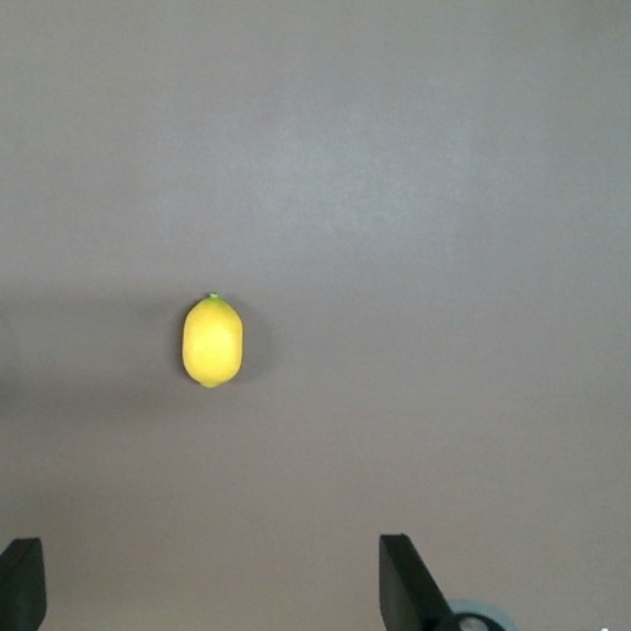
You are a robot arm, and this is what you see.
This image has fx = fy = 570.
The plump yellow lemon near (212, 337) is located 37.9 cm from the end effector's fingertips.
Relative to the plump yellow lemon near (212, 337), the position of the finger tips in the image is lower.
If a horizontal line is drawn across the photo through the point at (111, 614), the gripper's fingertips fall above it.
